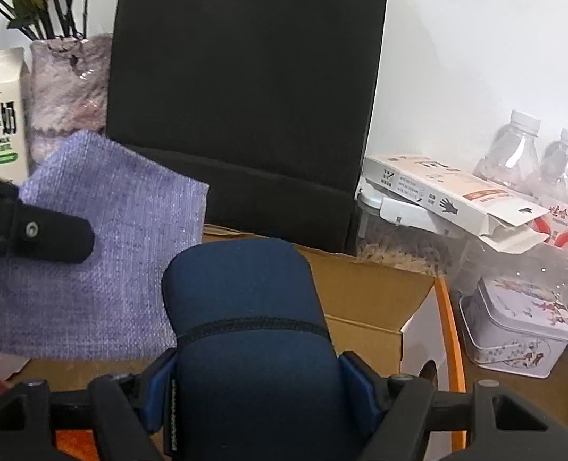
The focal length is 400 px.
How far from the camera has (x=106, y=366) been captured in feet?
0.888

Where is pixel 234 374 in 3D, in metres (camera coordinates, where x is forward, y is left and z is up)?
(0.112, 0.015, -0.043)

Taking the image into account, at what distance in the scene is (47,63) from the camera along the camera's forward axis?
330mm

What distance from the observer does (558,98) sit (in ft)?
1.095

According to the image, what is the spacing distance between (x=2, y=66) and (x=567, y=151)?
2.048 feet

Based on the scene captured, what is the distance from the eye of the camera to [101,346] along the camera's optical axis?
151mm

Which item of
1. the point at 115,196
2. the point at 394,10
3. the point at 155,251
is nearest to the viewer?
the point at 115,196

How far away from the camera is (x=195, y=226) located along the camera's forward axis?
214mm

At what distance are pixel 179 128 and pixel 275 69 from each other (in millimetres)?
106

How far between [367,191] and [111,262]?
230 mm

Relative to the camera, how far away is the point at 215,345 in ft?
0.395

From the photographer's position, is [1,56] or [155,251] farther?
[1,56]

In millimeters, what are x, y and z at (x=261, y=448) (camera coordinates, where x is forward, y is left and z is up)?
(98, 6, -60)

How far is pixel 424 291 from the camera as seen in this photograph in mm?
333

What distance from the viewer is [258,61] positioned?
30.1 cm

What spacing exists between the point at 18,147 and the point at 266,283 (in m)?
0.388

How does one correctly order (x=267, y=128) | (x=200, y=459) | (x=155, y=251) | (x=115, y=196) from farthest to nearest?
(x=267, y=128) → (x=155, y=251) → (x=115, y=196) → (x=200, y=459)

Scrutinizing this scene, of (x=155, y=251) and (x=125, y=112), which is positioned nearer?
(x=155, y=251)

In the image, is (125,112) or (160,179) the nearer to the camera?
(160,179)

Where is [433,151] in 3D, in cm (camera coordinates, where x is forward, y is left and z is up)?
(40.3, -16.2, 8.7)

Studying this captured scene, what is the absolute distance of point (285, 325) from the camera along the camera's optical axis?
0.130 m

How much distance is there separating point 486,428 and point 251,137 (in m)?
0.297

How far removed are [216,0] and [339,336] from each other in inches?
12.39
